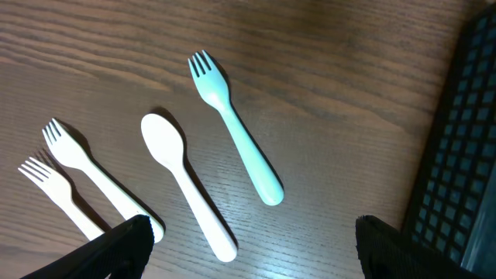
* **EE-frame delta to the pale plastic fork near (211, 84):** 3.5cm left, 1.7cm up, 15.6cm forward.
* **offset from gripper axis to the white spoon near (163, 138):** 8.1cm left, 3.0cm down.
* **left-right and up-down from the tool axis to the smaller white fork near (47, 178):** 20.3cm left, 7.3cm down.
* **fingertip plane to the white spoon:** 14.1cm.
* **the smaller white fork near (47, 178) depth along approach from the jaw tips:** 13.6cm.
